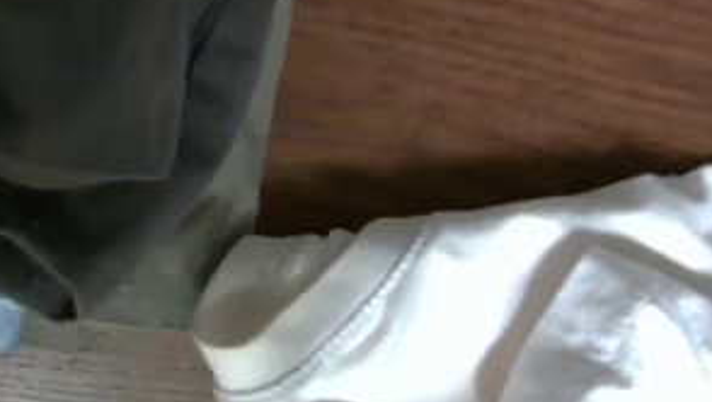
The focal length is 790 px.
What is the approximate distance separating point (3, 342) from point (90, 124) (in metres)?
0.085

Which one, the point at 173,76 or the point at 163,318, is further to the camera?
the point at 163,318

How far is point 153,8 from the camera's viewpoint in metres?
0.138

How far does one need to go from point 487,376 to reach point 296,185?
77mm

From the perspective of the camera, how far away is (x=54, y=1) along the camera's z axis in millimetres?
125

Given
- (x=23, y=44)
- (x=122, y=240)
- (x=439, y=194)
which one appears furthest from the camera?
(x=439, y=194)

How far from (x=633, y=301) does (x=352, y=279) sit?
0.075m

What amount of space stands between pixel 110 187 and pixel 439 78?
0.129 m

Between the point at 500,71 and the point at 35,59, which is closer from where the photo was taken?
the point at 35,59

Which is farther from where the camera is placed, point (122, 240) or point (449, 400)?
point (449, 400)

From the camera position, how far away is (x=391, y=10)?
0.238m

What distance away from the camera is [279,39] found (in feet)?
0.721

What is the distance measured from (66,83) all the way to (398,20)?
0.433 ft

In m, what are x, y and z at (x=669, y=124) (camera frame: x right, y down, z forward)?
(0.096, -0.023, 0.268)

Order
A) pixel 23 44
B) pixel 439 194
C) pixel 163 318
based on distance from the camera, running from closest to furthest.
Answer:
pixel 23 44 → pixel 163 318 → pixel 439 194

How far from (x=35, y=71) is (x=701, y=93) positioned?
21.6cm

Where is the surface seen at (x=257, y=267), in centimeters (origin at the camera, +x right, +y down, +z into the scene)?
(-2.7, 1.8, 21.3)

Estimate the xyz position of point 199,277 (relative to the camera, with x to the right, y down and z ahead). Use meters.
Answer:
(-0.044, 0.021, 0.218)

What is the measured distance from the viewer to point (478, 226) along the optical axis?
0.744ft

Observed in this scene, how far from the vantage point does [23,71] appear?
121mm

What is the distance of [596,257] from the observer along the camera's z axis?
0.229 meters

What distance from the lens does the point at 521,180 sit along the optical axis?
0.256m

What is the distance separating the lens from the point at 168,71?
14.1 cm
